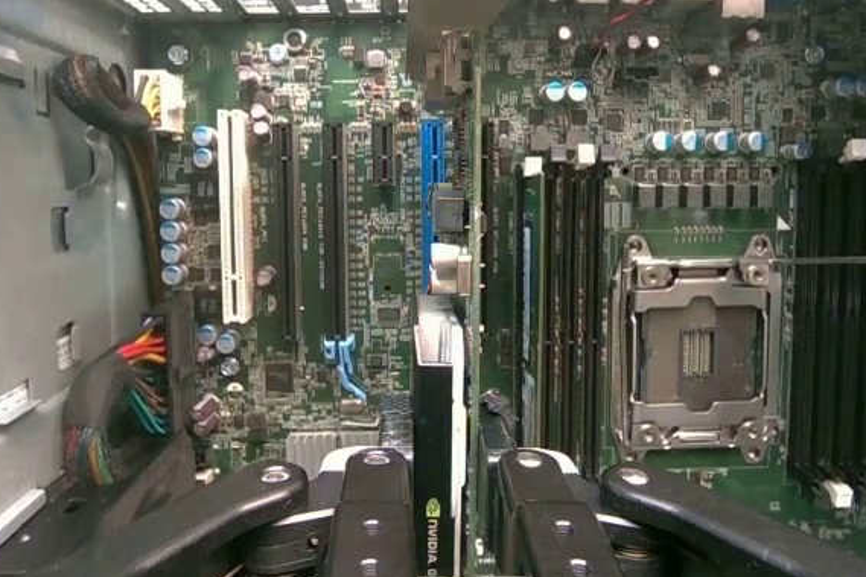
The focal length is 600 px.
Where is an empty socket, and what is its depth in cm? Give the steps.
Location: (693, 347)
Edge pixels: (696, 258), (696, 446)
Size in the image = 446 - 258 = 188 px
Real size: about 8.3 cm
Distance from the camera = focal length * real size / size in the image = 600 * 8.3 / 188 = 26.5 cm
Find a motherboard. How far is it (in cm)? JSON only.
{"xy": [372, 312], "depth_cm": 25.7}
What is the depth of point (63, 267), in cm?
19.4
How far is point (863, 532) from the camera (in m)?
0.271
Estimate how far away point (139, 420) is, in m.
0.221
